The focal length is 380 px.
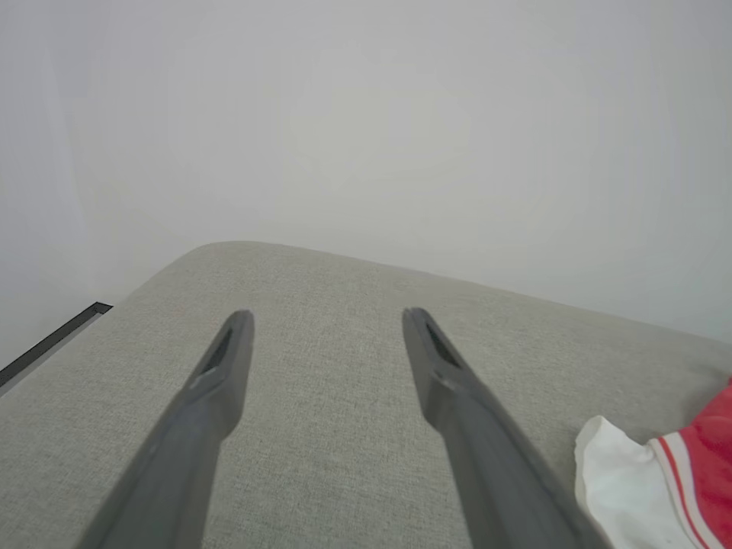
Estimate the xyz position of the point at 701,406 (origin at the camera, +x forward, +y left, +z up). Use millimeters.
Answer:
(307, -259, -102)

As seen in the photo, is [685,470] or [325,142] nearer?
[685,470]

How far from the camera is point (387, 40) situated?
0.484m

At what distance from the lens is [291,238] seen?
25.20 inches

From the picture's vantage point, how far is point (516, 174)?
566mm

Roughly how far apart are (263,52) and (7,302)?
59.6cm

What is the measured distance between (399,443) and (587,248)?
20.24 inches

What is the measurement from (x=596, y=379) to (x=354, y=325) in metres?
0.202

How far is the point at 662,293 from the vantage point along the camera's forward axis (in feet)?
2.132

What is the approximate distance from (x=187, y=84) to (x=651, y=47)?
628 millimetres

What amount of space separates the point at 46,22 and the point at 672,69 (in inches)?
35.22

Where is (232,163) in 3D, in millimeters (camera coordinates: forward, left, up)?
(589, 217, 180)

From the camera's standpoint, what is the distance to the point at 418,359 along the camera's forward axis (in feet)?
0.298

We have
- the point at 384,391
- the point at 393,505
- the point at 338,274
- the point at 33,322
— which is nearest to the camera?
the point at 393,505

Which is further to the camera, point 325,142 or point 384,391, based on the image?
point 325,142

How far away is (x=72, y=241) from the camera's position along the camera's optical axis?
68.2 cm

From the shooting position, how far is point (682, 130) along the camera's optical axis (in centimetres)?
52.6

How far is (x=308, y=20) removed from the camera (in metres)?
0.480

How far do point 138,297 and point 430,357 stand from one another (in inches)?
14.22

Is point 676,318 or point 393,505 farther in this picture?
point 676,318

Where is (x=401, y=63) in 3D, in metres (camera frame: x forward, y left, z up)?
(0.497, -0.047, 0.281)

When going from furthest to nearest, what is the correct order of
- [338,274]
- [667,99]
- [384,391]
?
[667,99]
[338,274]
[384,391]

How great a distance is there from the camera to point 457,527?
21.2 centimetres
